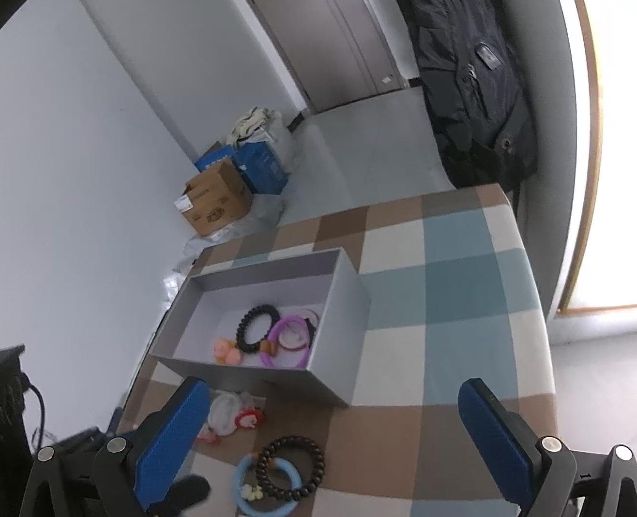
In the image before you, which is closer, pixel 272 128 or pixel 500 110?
pixel 500 110

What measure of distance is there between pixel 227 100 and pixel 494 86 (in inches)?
67.87

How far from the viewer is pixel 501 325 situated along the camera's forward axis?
0.18 m

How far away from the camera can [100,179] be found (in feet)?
2.98

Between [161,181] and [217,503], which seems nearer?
[217,503]

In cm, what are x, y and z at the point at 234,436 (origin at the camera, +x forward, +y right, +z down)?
(21.0, -7.3, 14.6)

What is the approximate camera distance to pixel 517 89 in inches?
11.86

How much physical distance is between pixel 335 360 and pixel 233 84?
202.0 centimetres

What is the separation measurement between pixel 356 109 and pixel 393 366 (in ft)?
7.46

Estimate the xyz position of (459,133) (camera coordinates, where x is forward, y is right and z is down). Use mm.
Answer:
(395, 210, -198)

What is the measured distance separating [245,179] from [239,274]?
46.34 inches

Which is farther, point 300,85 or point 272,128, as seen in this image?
point 300,85

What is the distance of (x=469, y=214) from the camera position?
266 mm

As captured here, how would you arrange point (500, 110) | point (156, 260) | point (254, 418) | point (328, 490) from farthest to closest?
point (156, 260), point (500, 110), point (254, 418), point (328, 490)

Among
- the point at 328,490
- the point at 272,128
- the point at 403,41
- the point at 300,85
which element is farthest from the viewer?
the point at 300,85

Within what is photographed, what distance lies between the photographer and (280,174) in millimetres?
1528

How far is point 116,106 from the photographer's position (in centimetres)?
94.8

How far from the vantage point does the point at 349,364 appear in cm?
19.7

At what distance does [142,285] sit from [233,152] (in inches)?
27.63

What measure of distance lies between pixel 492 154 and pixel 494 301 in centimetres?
26.8

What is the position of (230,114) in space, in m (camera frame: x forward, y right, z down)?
(1.648, -0.550, -0.905)

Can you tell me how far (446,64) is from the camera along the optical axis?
31.4 centimetres

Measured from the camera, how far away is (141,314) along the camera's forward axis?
102.4 centimetres
